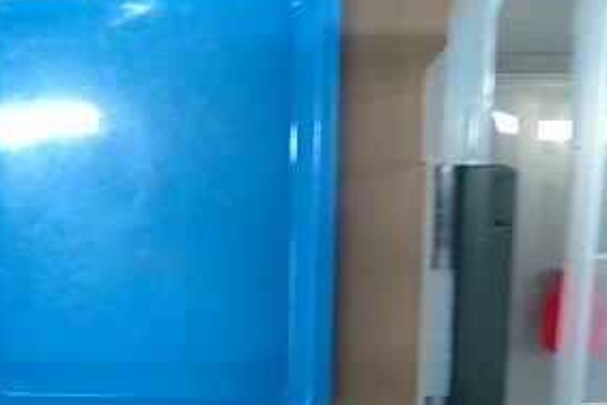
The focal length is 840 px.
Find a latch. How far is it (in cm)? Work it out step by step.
Pixel: (476, 326)
Edges: (453, 334), (506, 337)
Apparent size = sqrt((506 - 453)^2 + (337 - 334)^2) = 53 px
Real size ≈ 2.8 cm
Distance from the camera = focal length * real size / apparent size = 840 * 2.8 / 53 = 44.4 cm
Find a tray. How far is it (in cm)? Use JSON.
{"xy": [138, 186], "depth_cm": 58.9}
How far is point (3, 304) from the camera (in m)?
0.602
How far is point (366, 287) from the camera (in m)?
0.598
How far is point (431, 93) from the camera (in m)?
0.562
